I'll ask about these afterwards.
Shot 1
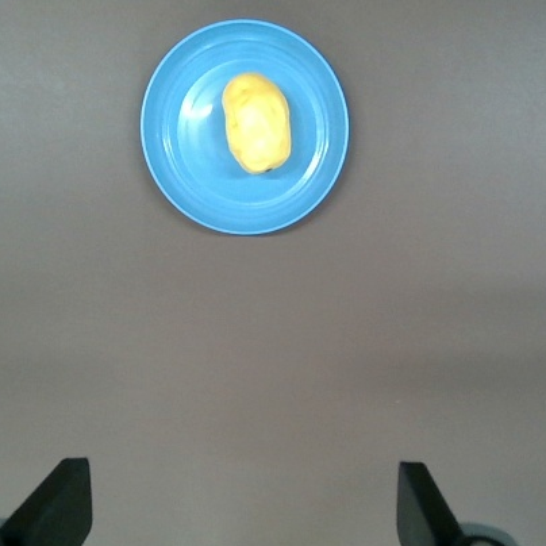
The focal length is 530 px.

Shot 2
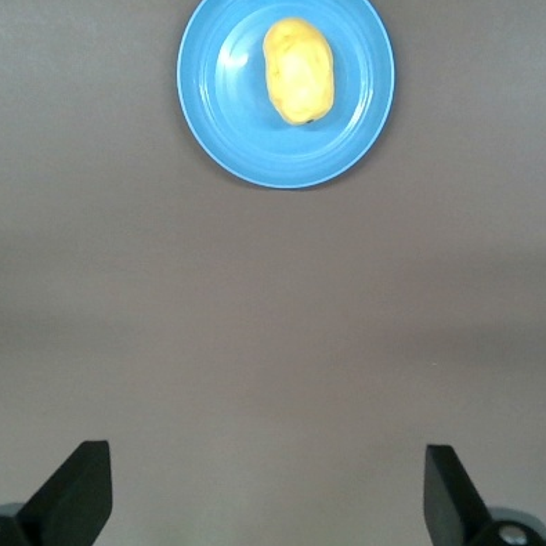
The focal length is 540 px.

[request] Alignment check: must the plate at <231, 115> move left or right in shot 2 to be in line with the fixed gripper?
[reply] right
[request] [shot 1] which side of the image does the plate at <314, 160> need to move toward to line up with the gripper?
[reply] left
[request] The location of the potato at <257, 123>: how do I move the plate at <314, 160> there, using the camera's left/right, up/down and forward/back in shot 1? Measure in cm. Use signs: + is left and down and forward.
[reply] 5.4, -2.3, -4.3
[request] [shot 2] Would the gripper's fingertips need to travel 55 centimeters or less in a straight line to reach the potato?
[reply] Yes.
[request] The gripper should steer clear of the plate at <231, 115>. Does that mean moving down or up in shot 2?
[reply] down
